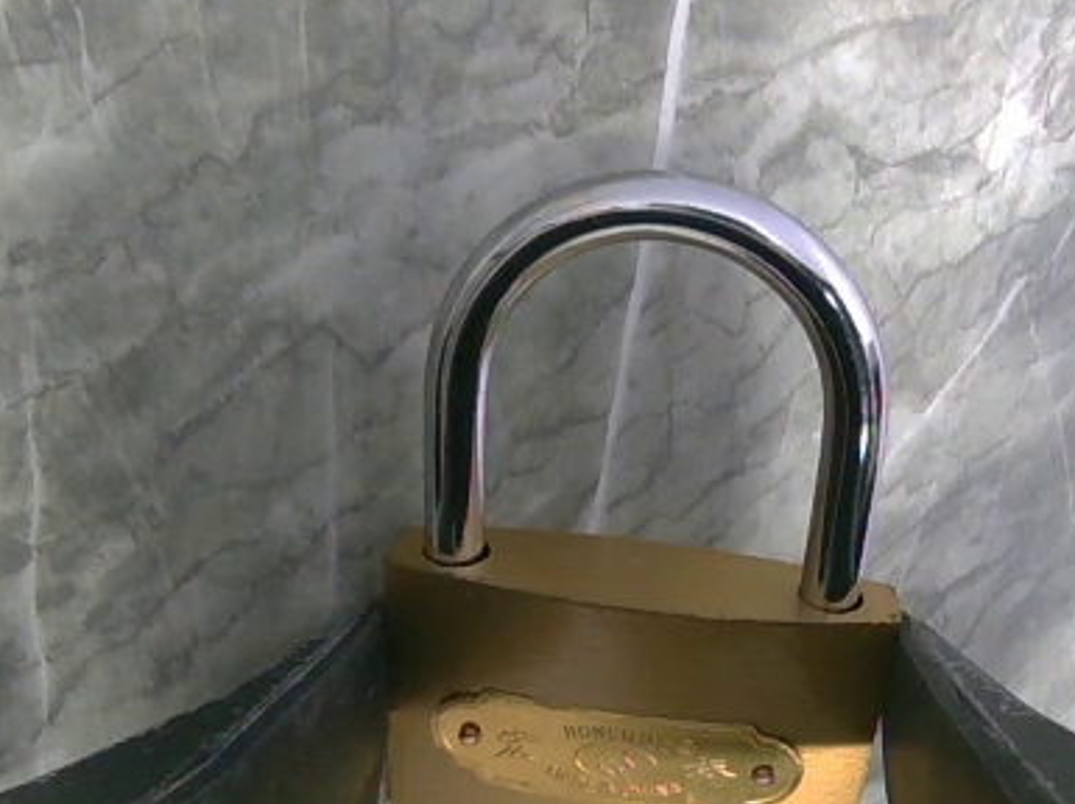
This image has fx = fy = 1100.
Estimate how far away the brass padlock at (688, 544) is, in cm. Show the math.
Physical size ≈ 5.4 cm
Edge pixels: (429, 495), (857, 576)
Apparent size = sqrt((857 - 429)^2 + (576 - 495)^2) = 436 px
Distance = focal length * physical size / apparent size = 1100 * 5.4 / 436 = 13.6 cm
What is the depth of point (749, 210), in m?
0.116
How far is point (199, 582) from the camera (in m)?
0.136
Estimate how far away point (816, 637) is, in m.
0.138
